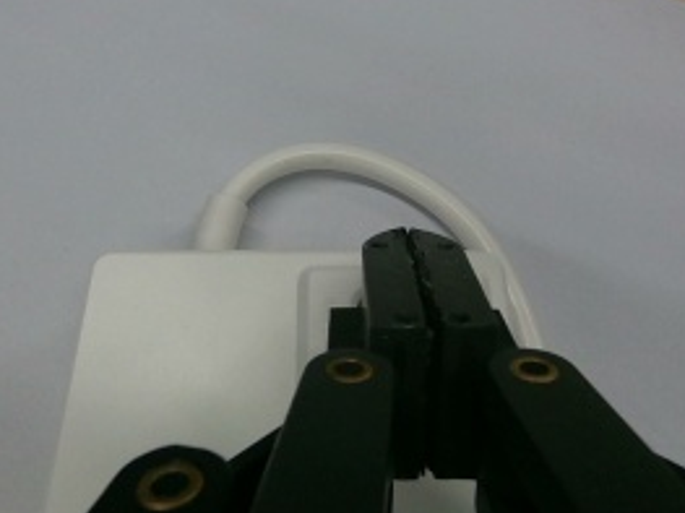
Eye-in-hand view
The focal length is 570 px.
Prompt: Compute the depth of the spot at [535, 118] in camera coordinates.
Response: 167 mm.

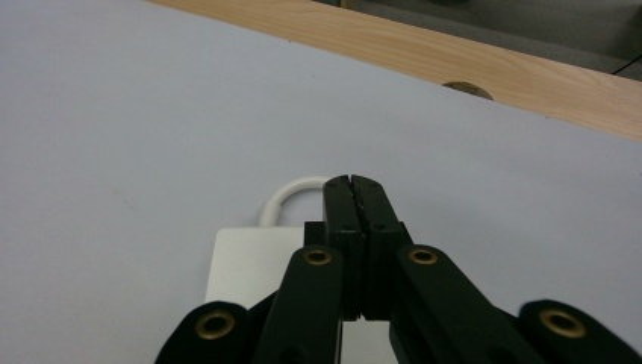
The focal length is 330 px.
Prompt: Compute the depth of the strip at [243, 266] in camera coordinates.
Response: 148 mm.

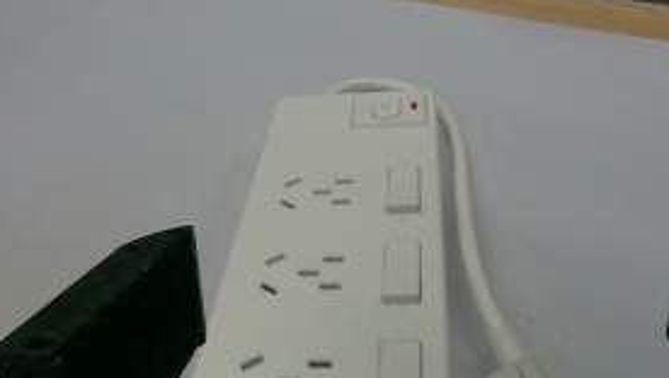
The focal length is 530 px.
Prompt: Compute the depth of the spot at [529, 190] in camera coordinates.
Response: 248 mm.

